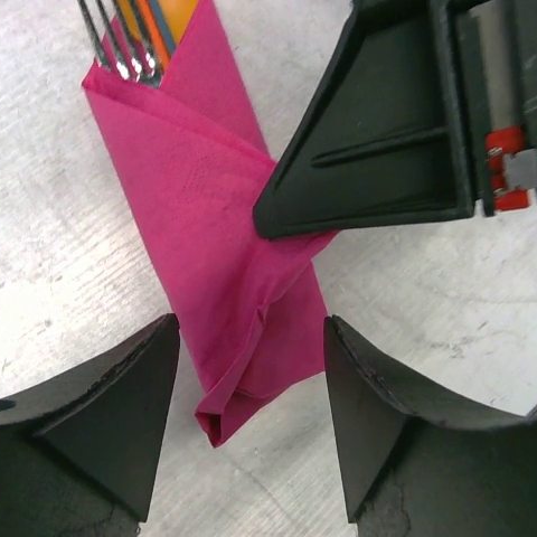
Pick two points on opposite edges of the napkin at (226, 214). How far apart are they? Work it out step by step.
Actual size ~ 15.9 cm
Edges: (172, 57), (286, 388)
Size in pixels = sqrt((286 - 172)**2 + (388 - 57)**2) = 350 px
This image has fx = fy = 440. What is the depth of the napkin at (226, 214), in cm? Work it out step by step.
Depth = focal length * actual size / size in pixels = 440 * 15.9 / 350 = 20.0 cm
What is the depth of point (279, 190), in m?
0.158
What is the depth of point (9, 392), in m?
0.188
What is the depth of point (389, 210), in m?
0.135
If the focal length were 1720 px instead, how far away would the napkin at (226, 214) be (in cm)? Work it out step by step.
Depth = focal length * actual size / size in pixels = 1720 * 15.9 / 350 = 78.1 cm
